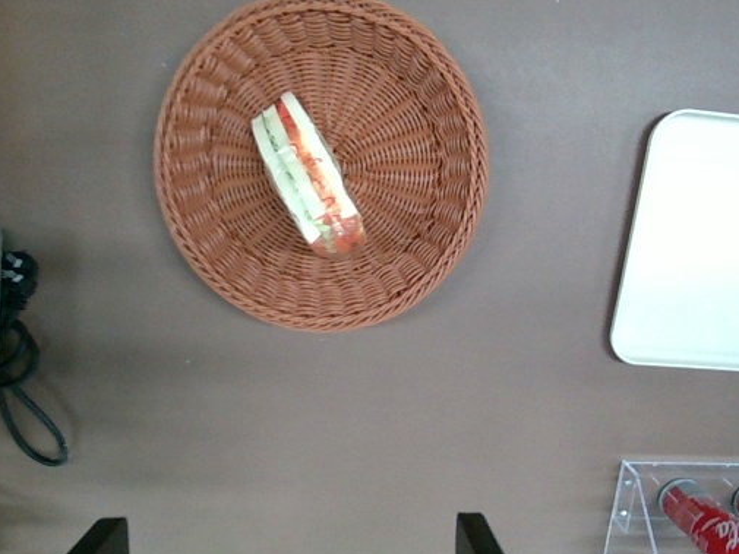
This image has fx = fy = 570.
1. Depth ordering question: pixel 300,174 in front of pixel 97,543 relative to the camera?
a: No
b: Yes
a
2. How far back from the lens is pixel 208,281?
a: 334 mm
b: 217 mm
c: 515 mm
c
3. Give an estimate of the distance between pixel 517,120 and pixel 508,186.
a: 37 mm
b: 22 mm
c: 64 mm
c
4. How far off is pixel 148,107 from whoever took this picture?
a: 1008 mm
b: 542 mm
b
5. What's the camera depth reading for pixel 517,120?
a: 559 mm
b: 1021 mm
a
